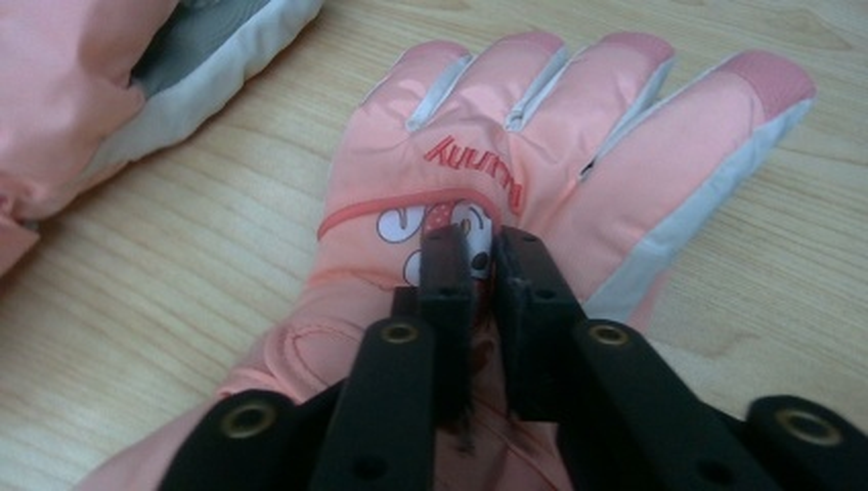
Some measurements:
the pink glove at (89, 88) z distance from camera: 11.1 centimetres
